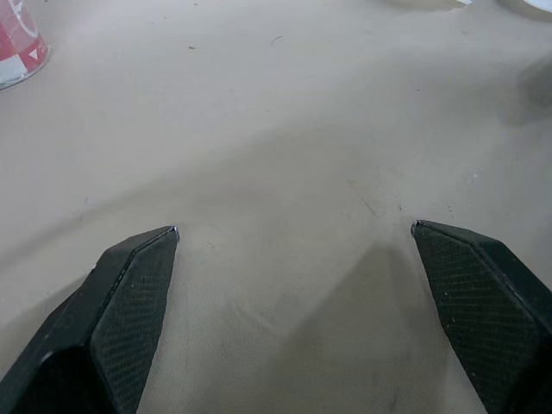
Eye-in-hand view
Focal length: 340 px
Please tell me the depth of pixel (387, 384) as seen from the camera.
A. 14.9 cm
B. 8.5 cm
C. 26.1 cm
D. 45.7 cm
B.
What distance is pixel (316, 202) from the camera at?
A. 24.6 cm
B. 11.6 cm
B.
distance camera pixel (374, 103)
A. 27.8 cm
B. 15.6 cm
B.
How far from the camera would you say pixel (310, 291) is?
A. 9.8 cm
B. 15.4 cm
A.
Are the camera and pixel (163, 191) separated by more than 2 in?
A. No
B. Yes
B.
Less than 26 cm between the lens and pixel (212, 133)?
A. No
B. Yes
B.
